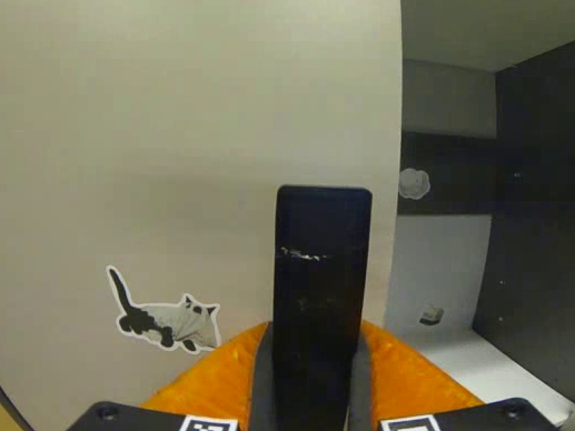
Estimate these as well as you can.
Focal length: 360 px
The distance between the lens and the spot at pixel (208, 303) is 15 centimeters.
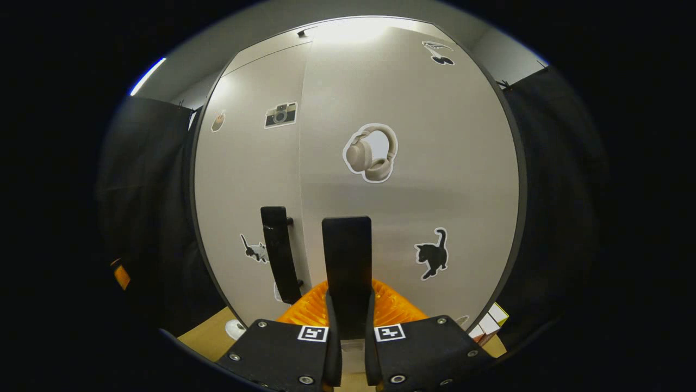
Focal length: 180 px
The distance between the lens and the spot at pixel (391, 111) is 14 centimeters.
